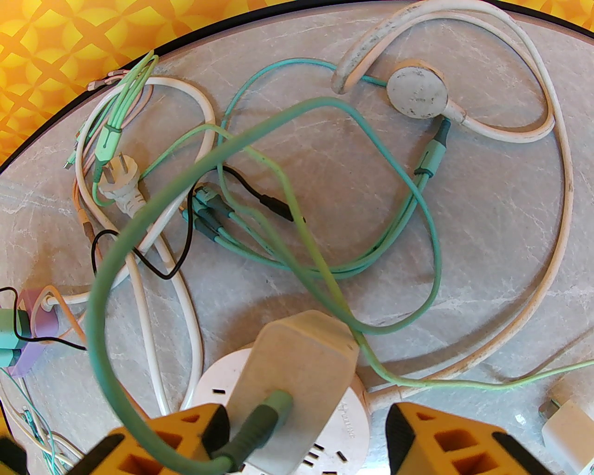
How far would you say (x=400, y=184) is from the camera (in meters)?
0.169

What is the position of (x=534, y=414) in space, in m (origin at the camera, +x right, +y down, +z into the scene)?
(0.155, 0.105, 0.136)

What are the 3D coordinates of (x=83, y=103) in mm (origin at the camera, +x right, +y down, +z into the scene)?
(-249, -174, 251)

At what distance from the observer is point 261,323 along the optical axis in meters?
0.179

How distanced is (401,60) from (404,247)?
0.433 ft

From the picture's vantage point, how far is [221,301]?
0.186 meters

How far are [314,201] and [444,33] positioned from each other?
17.3cm

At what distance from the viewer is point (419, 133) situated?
0.169 m

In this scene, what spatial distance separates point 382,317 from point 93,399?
0.254 metres

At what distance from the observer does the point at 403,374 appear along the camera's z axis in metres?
0.160

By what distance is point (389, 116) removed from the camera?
174mm

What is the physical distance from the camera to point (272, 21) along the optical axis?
0.202 meters

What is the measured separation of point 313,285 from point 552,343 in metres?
0.160

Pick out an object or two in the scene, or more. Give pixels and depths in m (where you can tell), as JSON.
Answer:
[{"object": "green cable", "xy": [95, 301]}, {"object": "beige plug", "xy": [298, 361], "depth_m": 0.089}]

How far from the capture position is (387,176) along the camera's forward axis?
17.1 cm

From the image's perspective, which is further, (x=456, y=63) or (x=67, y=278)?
(x=67, y=278)

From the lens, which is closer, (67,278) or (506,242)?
(506,242)

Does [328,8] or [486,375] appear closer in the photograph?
[486,375]
